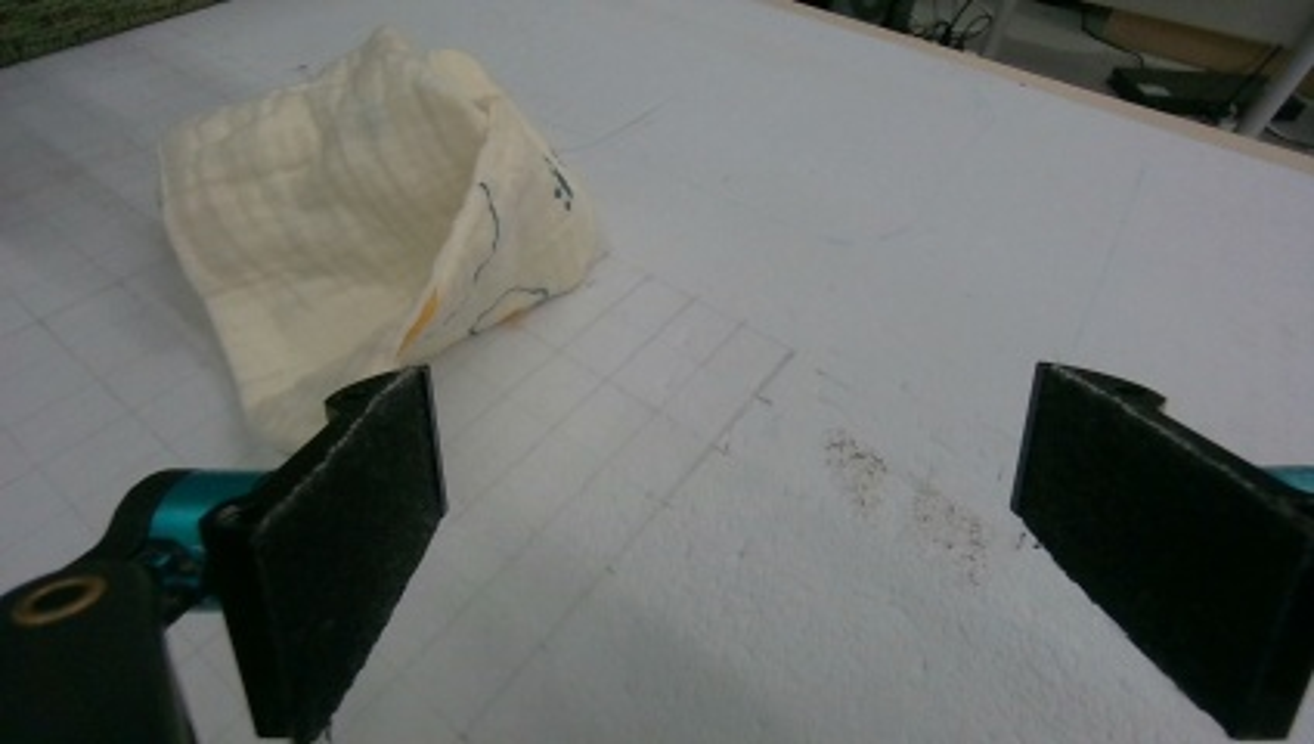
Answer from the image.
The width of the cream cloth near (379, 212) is 12 cm.
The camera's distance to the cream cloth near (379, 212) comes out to 20 cm.
